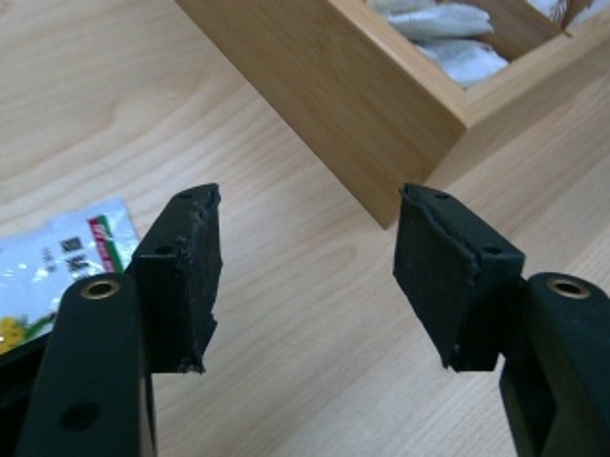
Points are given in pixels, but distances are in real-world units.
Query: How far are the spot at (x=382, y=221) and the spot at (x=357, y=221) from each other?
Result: 1.2 cm.
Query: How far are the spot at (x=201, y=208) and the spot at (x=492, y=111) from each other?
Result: 11.0 cm.
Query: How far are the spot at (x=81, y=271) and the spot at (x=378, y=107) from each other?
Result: 13.1 cm.
